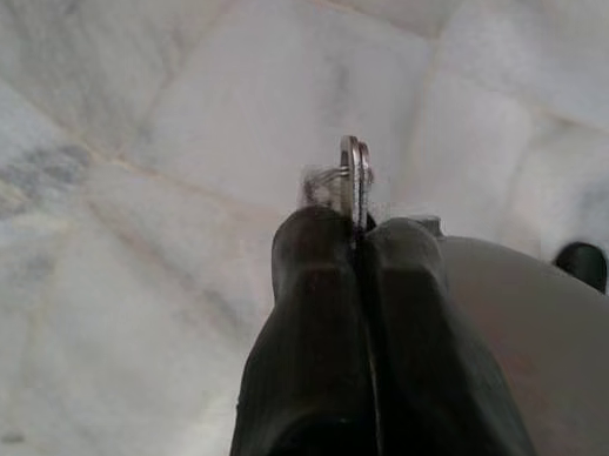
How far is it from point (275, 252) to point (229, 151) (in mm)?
567

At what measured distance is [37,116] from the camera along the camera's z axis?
66.4 cm

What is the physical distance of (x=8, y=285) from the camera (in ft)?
2.246

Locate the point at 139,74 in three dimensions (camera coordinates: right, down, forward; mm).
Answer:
(-224, -208, 647)

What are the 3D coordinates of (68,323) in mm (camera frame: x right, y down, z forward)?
(-331, 135, 680)

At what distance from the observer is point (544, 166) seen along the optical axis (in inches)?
24.12

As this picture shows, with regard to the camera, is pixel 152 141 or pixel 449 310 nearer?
pixel 449 310

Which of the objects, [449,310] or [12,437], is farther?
[12,437]

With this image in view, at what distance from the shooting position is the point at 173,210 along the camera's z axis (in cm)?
65.3

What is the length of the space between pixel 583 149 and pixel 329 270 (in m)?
0.656

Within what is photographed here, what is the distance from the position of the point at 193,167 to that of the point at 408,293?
61.0cm

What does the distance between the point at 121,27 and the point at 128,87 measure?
0.266ft

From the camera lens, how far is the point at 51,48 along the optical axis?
65.7 cm

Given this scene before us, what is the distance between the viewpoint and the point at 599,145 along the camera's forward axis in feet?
1.994

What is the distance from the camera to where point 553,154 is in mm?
611

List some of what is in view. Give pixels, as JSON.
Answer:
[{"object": "silver metal key ring", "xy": [354, 173]}]

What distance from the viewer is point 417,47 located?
614 millimetres

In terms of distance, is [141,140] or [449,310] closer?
[449,310]
